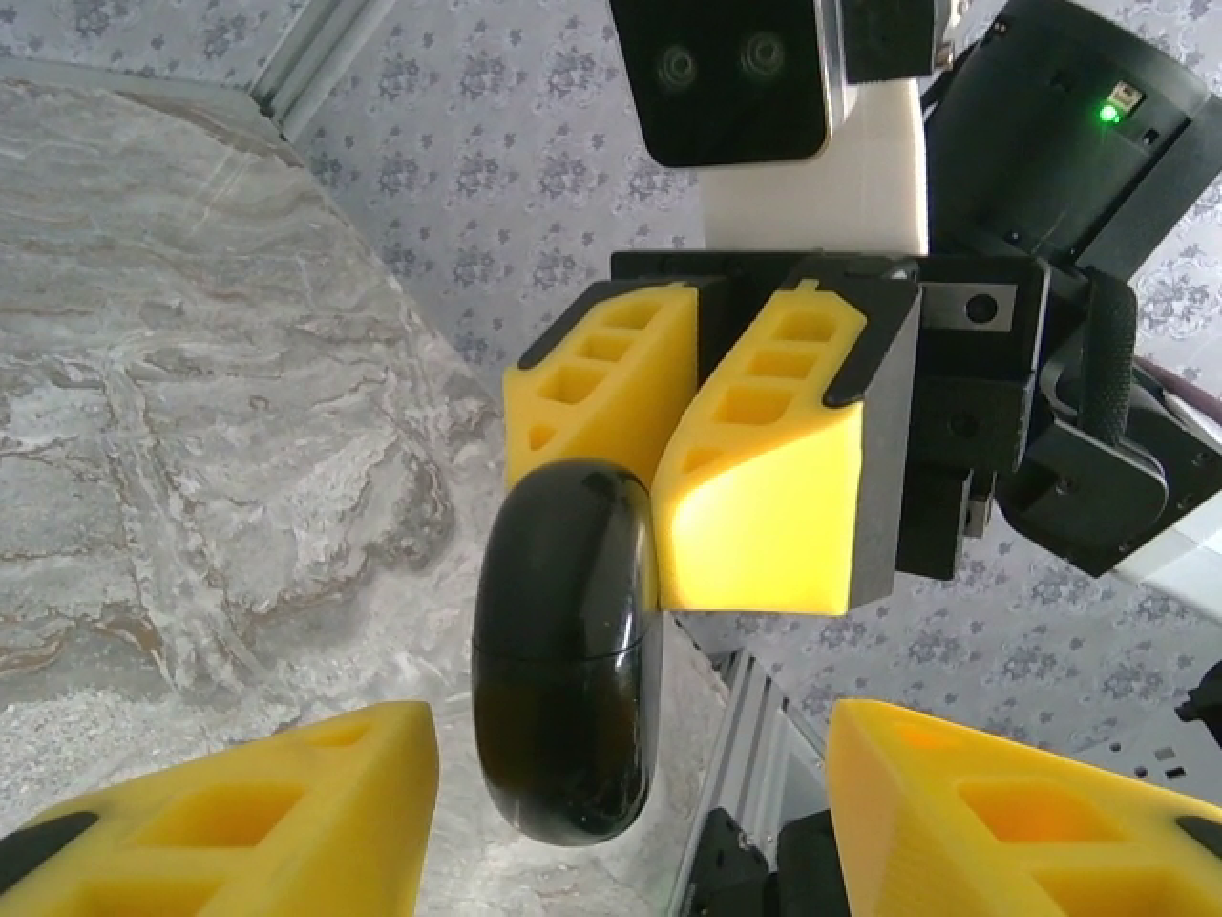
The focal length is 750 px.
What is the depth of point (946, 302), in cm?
15.3
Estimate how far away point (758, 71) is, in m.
0.142
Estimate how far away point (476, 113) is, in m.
0.698
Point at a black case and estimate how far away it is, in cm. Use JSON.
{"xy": [564, 652], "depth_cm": 7.8}
